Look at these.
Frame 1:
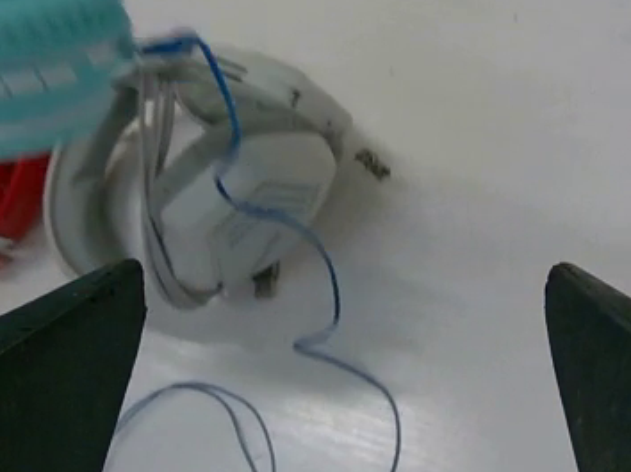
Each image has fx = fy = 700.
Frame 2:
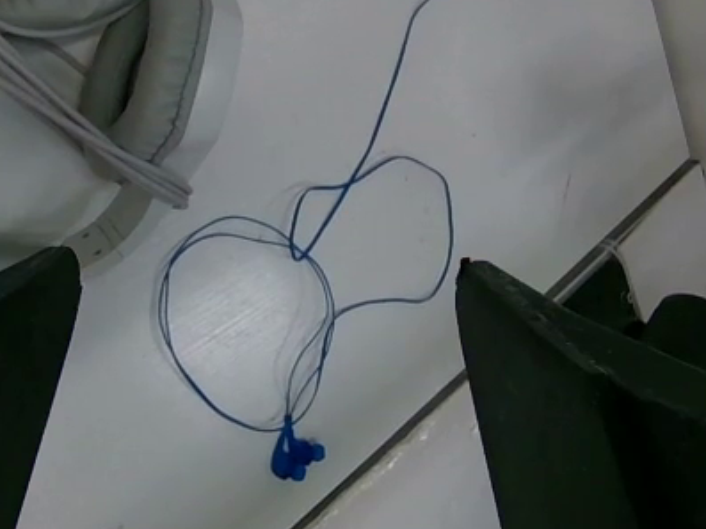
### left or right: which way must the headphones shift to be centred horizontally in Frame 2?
right

